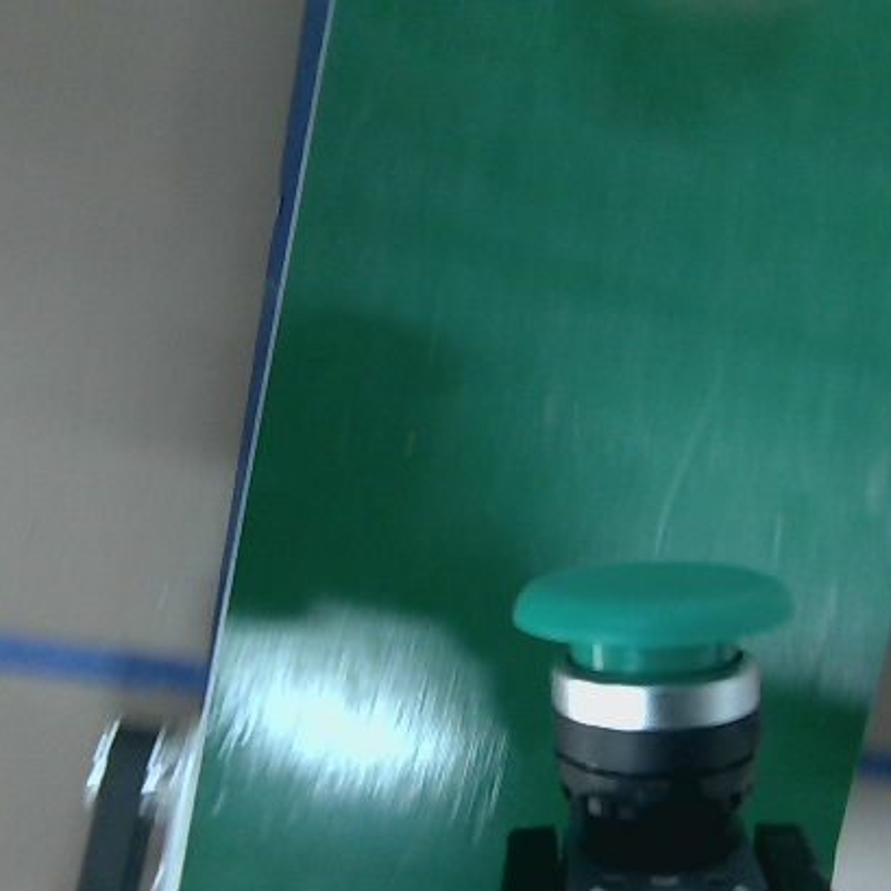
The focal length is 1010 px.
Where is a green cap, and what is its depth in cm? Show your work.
Position in the image: (628, 619)
Edge pixels: (515, 619), (785, 619)
Apparent span = 785 - 515 = 270 px
Real span ≈ 4.0 cm
Depth = focal length · real span / apparent span = 1010 · 4.0 / 270 = 15.0 cm
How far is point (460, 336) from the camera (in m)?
0.211
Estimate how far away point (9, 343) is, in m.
0.270
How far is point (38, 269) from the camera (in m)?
0.269
